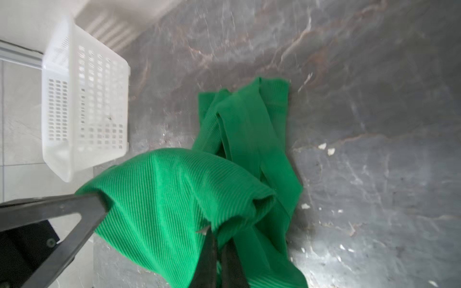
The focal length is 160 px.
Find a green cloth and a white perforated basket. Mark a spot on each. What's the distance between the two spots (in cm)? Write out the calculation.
Green cloth: at (175, 190), depth ≈ 11.2 cm
White perforated basket: at (85, 72), depth ≈ 26.7 cm
Gap across the image ≈ 23.8 cm
Depth gap = 26.7 - 11.2 = 15.5 cm
Straight-line distance = sqrt(gap across the image^2 + depth gap^2) = sqrt(23.8^2 + 15.5^2) = 28.4 cm
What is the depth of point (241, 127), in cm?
15.1
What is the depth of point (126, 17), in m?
0.31
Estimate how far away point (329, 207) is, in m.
0.14
